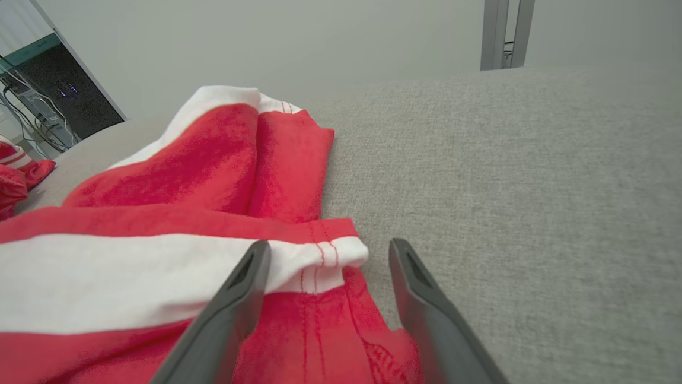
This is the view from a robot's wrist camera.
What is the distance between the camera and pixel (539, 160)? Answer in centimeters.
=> 15
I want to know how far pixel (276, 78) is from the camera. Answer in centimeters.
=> 60
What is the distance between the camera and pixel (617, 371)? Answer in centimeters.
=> 8
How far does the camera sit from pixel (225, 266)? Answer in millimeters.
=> 96
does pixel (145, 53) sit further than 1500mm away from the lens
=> no
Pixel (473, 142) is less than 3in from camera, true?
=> no
